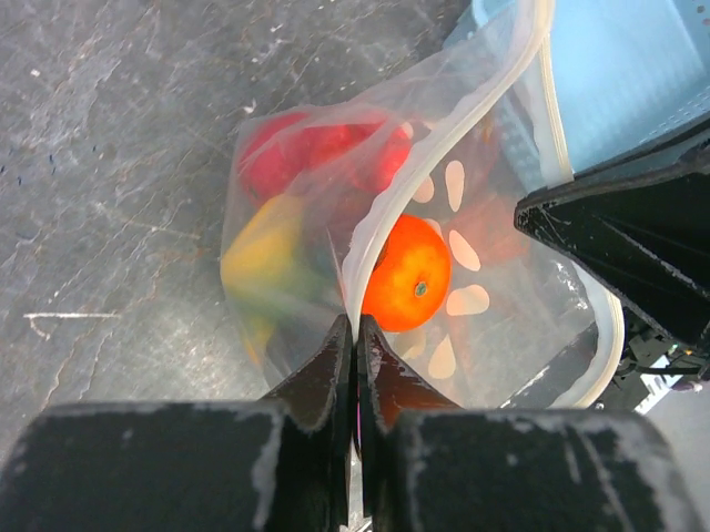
the depth at the orange fruit at (407, 272)?
25.1 centimeters
What is the Euclidean distance between the orange fruit at (407, 272) and the spot at pixel (666, 139)?
14.3 centimeters
Please tell me the depth of the spot at pixel (548, 388) as seen from the camera.
41.7 centimeters
